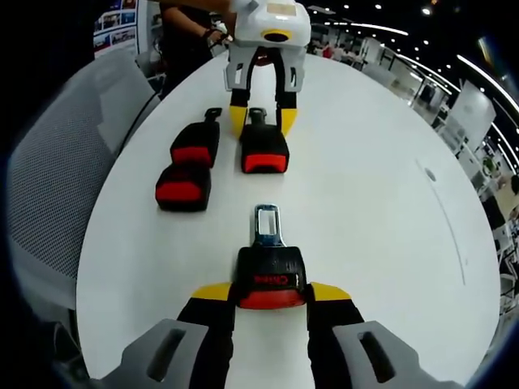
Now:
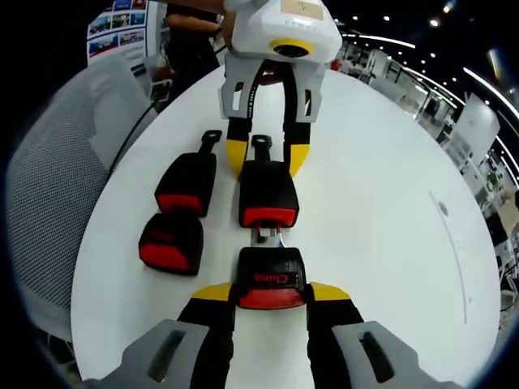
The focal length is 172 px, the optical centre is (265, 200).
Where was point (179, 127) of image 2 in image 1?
[184, 107]
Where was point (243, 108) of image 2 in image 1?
[243, 82]
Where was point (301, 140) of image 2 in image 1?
[289, 106]
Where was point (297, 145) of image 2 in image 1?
[286, 109]
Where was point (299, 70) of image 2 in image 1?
[285, 53]
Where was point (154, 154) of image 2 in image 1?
[163, 128]
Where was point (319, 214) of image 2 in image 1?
[309, 165]
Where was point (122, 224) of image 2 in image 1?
[137, 182]
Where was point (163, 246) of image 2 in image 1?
[178, 184]
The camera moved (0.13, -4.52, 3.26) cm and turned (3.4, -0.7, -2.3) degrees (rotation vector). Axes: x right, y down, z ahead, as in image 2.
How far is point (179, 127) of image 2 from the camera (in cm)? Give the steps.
In image 1: (184, 107)
Lens distortion: too large to triangulate
Estimated depth ≈ 25.8 cm
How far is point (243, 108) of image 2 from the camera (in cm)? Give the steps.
In image 1: (243, 82)
Lens distortion: too large to triangulate
Estimated depth ≈ 13.9 cm
